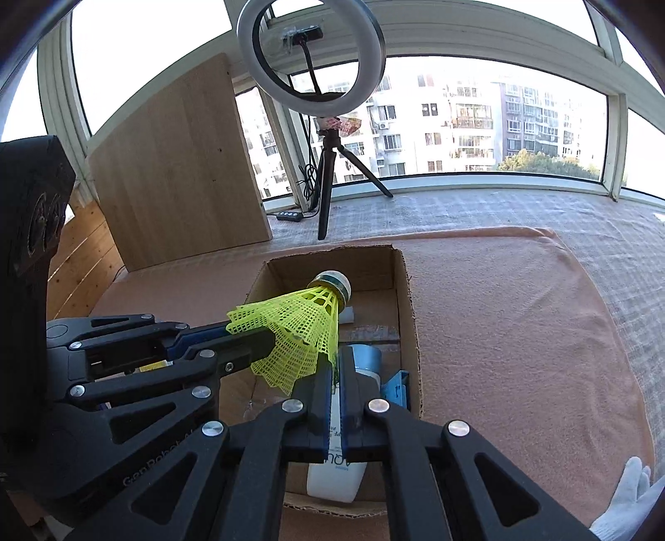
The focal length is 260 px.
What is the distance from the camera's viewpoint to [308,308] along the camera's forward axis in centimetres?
13.2

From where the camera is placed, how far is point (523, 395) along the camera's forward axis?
0.586 ft

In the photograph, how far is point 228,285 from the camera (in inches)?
16.41

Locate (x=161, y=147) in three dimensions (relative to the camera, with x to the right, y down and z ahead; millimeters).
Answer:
(-379, -308, 406)

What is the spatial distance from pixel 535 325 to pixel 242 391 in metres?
0.335

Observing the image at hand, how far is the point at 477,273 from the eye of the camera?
0.305 m

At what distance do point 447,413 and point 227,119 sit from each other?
1.795ft

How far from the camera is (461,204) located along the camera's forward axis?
44.6 cm

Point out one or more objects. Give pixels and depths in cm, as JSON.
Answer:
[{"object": "pale cap", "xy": [337, 479], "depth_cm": 14.7}]

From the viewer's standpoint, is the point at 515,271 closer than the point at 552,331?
No

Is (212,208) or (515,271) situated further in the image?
(212,208)

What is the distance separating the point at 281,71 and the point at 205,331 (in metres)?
0.493

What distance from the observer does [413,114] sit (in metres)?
0.446

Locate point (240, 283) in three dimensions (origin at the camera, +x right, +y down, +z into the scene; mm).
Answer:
(-157, -9, 412)

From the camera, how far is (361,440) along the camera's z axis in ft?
0.221

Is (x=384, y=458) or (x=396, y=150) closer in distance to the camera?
(x=384, y=458)

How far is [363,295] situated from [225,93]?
17.18 inches

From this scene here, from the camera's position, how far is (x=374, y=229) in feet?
1.443
